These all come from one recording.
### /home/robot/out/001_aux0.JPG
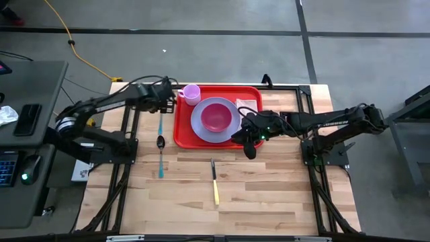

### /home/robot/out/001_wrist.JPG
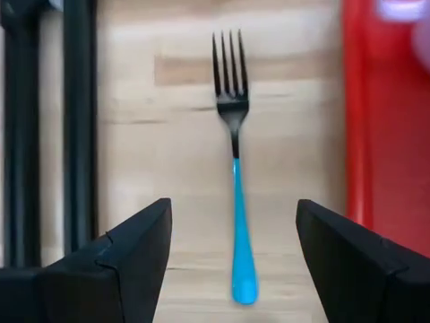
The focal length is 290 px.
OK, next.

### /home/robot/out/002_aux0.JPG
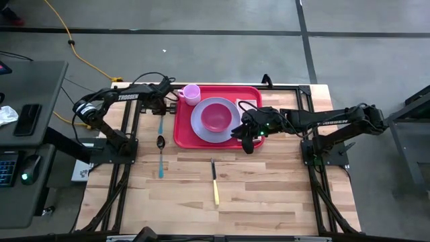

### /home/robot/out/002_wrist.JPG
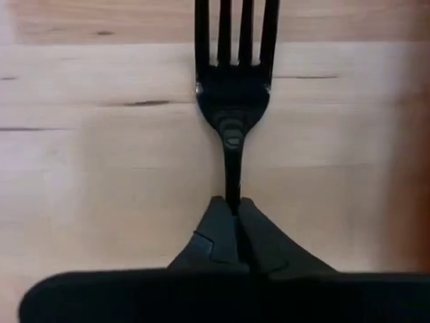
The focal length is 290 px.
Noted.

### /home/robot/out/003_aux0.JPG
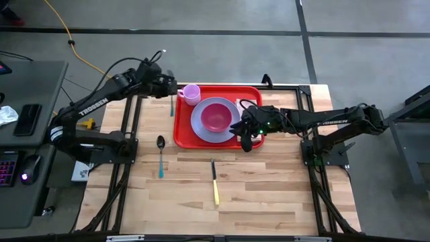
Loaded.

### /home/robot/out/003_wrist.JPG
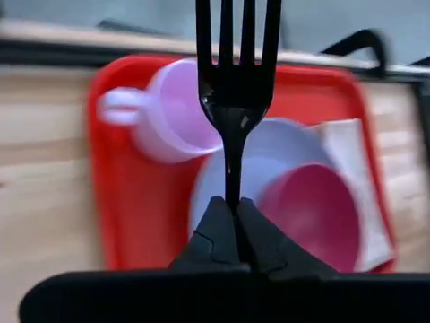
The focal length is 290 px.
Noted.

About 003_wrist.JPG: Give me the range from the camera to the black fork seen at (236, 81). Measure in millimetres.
Around 102mm.
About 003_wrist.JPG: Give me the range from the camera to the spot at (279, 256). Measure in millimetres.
I'd estimate 65mm.
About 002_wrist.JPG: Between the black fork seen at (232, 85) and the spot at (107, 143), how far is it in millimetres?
Approximately 51mm.
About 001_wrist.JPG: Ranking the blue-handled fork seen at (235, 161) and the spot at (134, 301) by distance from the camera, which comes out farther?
The blue-handled fork seen at (235, 161) lies farther out.
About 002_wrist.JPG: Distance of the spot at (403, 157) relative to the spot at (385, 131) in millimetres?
Approximately 13mm.
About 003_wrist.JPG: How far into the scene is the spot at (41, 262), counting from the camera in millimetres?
Roughly 265mm.
